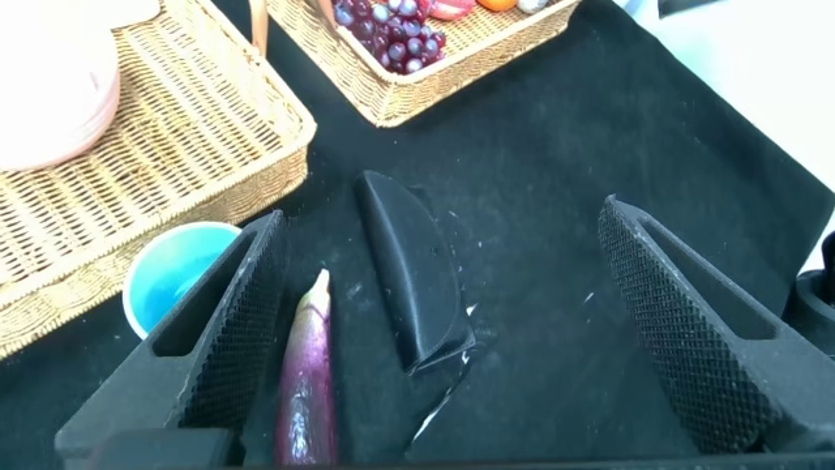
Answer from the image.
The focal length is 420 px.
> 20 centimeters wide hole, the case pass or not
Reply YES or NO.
YES.
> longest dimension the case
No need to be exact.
Roughly 17 centimeters at its longest.
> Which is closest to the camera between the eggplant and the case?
That would be the eggplant.
